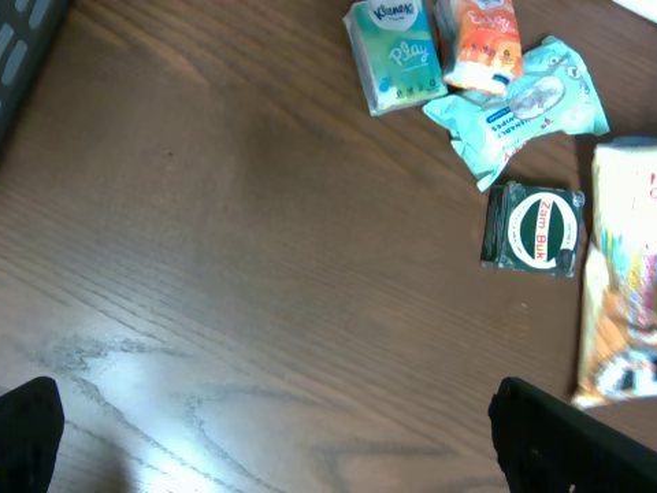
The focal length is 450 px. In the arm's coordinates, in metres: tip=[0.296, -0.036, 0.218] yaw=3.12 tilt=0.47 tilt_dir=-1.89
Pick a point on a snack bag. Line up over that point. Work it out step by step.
Snack bag: at (642, 274)
Going straight down, the gripper lands at: (225, 290)
Error right in the picture ≈ 0.319 m
Error up in the picture ≈ 0.014 m
Picture right, in the arm's axes = (cos(yaw), sin(yaw)) = (cos(3.12), sin(3.12)) = (-1.000, 0.022)
Picture up, in the arm's axes = (-sin(yaw), cos(yaw)) = (-0.022, -1.000)
Move = error right × picture right + error up × picture up = 0.319 × (-1.000, 0.022) + 0.014 × (-0.022, -1.000) = (-0.319, -0.007) m
New position = tip + move = (0.296, -0.036) + (-0.319, -0.007) = (-0.023, -0.043) m
Length of the move = √((-0.319)² + (-0.007)²) = 0.319 m
Lined up already (within 0.02 m)? 0.319 ≥ 0.02, so no
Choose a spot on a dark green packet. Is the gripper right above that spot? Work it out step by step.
Dark green packet: at (535, 212)
Going straight down, the gripper lands at: (225, 290)
Error right in the picture ≈ 0.223 m
Error up in the picture ≈ 0.059 m
Picture right, in the arm's axes = (cos(yaw), sin(yaw)) = (cos(3.12), sin(3.12)) = (-1.000, 0.022)
Picture up, in the arm's axes = (-sin(yaw), cos(yaw)) = (-0.022, -1.000)
Move = error right × picture right + error up × picture up = 0.223 × (-1.000, 0.022) + 0.059 × (-0.022, -1.000) = (-0.224, -0.054) m
New position = tip + move = (0.296, -0.036) + (-0.224, -0.054) = (0.072, -0.090) m
Length of the move = √((-0.224)² + (-0.054)²) = 0.230 m
Lined up (within 0.02 m)? 0.230 ≥ 0.02, so no
